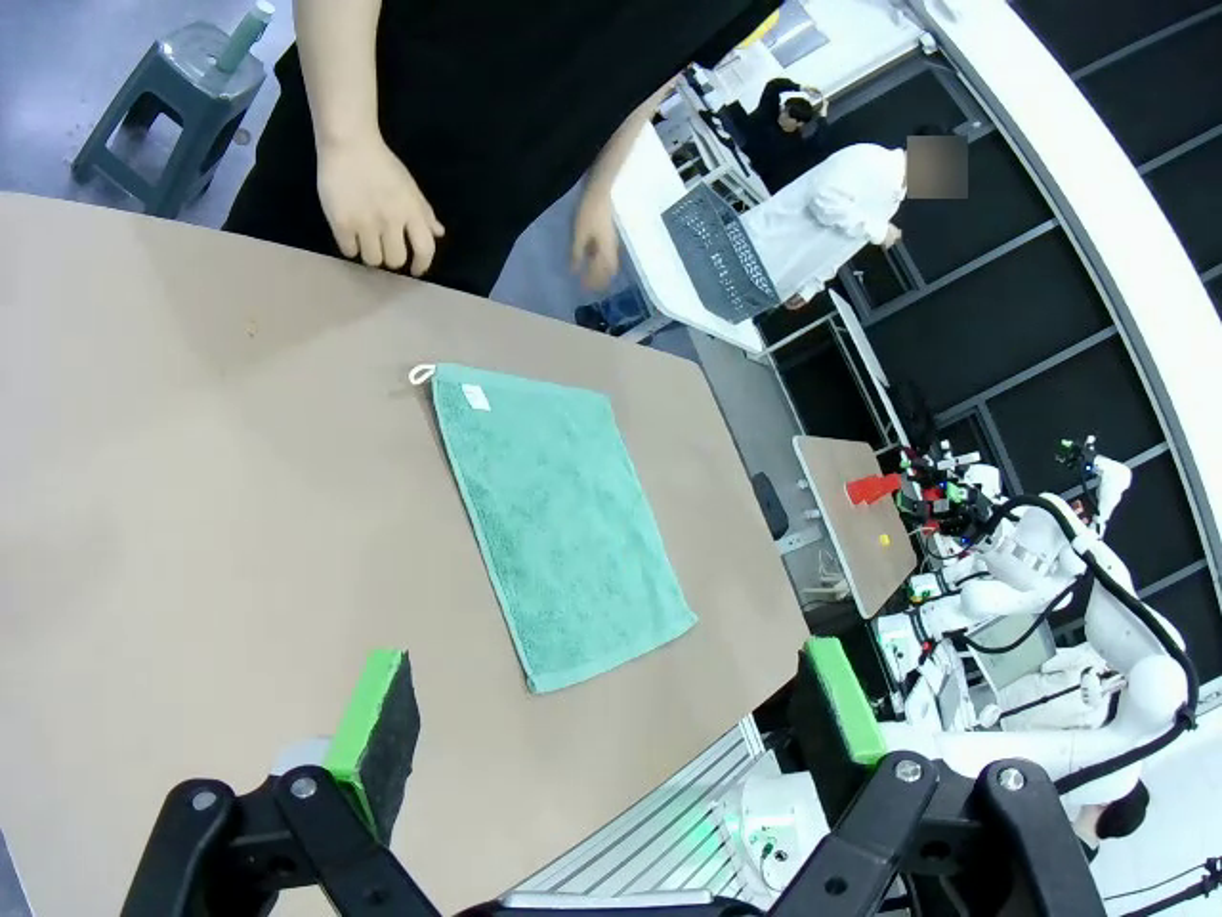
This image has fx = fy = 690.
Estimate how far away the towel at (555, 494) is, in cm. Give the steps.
Actual span ≈ 34.6 cm
Opposite edges: (512, 375), (617, 666)
Apparent span = √((617 − 512)² + (666 − 375)²) = 309 px
Depth = focal length × actual span ÷ apparent span = 690 × 34.6 ÷ 309 = 77.3 cm
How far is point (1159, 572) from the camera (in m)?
3.14
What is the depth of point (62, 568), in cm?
31.9
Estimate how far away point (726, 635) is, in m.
0.93
